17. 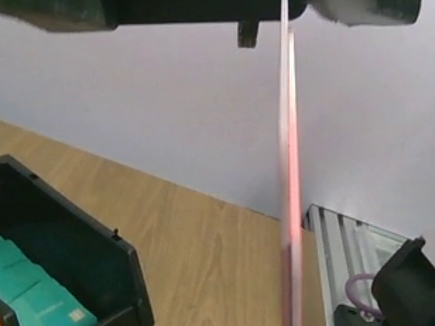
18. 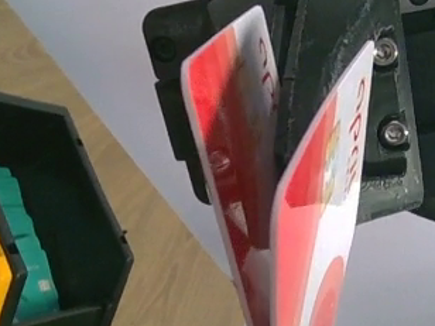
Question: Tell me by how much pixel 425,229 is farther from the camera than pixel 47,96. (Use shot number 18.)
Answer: Approximately 9.7 centimetres.

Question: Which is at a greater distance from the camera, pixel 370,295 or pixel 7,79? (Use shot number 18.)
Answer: That would be pixel 370,295.

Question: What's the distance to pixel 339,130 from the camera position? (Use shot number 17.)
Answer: I'd say 70.3 centimetres.

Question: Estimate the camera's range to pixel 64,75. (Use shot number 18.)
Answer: That's 67.2 centimetres.

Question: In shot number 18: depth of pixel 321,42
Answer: 10.9 centimetres from the camera.

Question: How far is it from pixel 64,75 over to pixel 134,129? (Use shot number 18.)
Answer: It comes to 10.7 centimetres.

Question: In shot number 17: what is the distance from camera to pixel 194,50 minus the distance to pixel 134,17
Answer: Around 50.7 centimetres deeper.

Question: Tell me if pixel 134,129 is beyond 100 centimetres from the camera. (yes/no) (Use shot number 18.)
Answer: no

